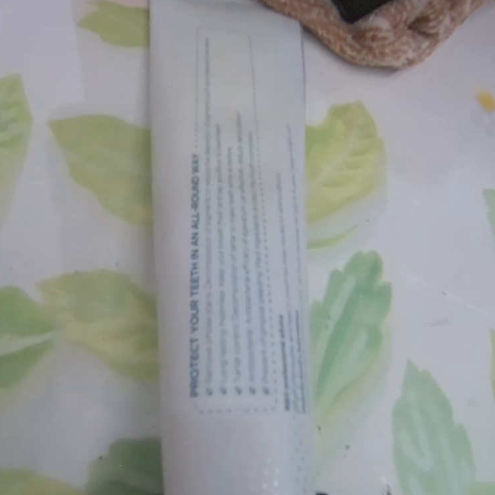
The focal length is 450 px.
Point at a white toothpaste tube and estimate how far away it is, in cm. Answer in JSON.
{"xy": [231, 232], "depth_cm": 10.8}
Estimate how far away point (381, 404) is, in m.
0.114
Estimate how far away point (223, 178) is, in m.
0.114
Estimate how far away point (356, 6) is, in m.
0.135
